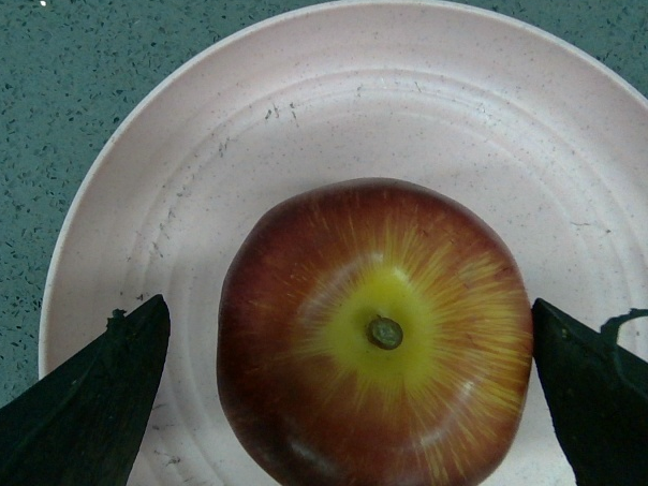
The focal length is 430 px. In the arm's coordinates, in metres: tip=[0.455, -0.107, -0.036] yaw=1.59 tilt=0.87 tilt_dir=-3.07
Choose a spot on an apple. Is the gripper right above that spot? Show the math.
Apple: pixel (374, 349)
Spot straight below the gripper: (347, 312)
Gap right in the image ≈ 0.005 m
Gap up in the image ≈ -0.010 m
Image right, in the arm's axes = (cos(yaw), sin(yaw)) = (cos(1.59), sin(1.59)) = (-0.019, 1.000)
Image up, in the arm's axes = (-sin(yaw), cos(yaw)) = (-1.000, -0.019)
Move = gap right × image right + gap up × image up = 0.005 × (-0.019, 1.000) + (-0.010) × (-1.000, -0.019) = (0.010, 0.005) m
Target = tip + move = (0.455, -0.107) + (0.010, 0.005) = (0.465, -0.102) m
Length of the move = √(0.010² + 0.005²) = 0.011 m
Lined up (within 0.02 m)? 0.011 < 0.02, so yes
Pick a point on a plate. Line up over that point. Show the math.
Plate: pixel (460, 100)
Spot straight below the gripper: (347, 312)
Gap right in the image ≈ 0.048 m
Gap up in the image ≈ 0.088 m
Image right, in the arm's axes = (cos(yaw), sin(yaw)) = (cos(1.59), sin(1.59)) = (-0.019, 1.000)
Image up, in the arm's axes = (-sin(yaw), cos(yaw)) = (-1.000, -0.019)
Move = gap right × image right + gap up × image up = 0.048 × (-0.019, 1.000) + 0.088 × (-1.000, -0.019) = (-0.089, 0.046) m
Target = tip + move = (0.455, -0.107) + (-0.089, 0.046) = (0.366, -0.061) m
Length of the move = √((-0.089)² + 0.046²) = 0.100 m
Lined up already (within 0.02 m)? 0.100 ≥ 0.02, so no
